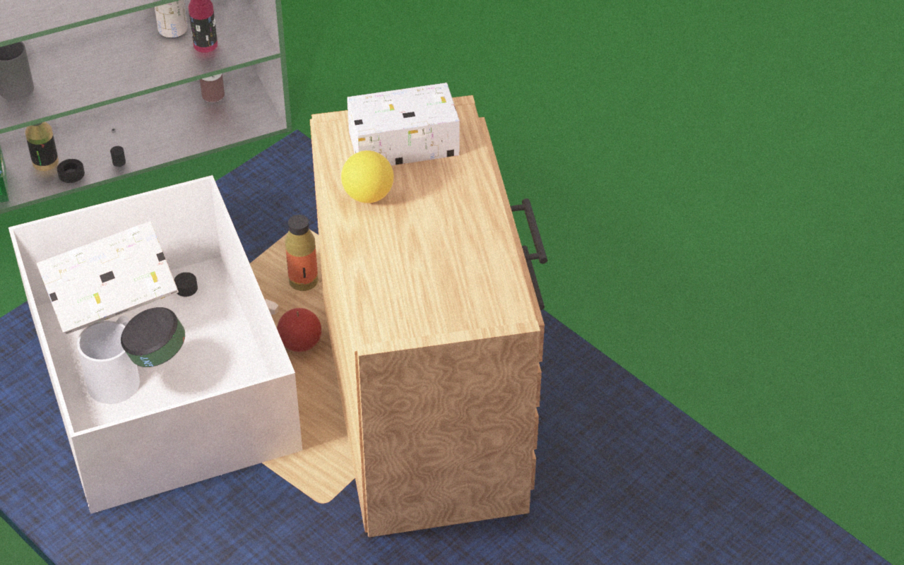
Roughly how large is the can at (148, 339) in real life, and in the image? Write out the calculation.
True size ≈ 8.4 cm
Edges: (127, 354), (178, 320)
Apparent size = √((178 − 127)² + (354 − 320)²) = 61 px
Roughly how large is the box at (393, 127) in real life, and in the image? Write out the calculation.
True size ≈ 14.1 cm
Edges: (349, 134), (457, 118)
Apparent size = √((457 − 349)² + (134 − 118)²) = 109 px
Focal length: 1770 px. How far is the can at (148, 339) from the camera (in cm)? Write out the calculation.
Depth = focal length × true size ÷ apparent size = 1770 × 8.4 ÷ 61 = 243.7 cm
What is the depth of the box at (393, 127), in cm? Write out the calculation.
Depth = focal length × true size ÷ apparent size = 1770 × 14.1 ÷ 109 = 229.0 cm
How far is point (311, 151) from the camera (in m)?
2.88
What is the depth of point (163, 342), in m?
2.41
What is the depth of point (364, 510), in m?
2.34
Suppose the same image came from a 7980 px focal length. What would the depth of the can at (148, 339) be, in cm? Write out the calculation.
Depth = focal length × true size ÷ apparent size = 7980 × 8.4 ÷ 61 = 1098.9 cm
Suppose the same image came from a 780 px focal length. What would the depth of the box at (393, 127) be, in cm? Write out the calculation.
Depth = focal length × true size ÷ apparent size = 780 × 14.1 ÷ 109 = 100.9 cm
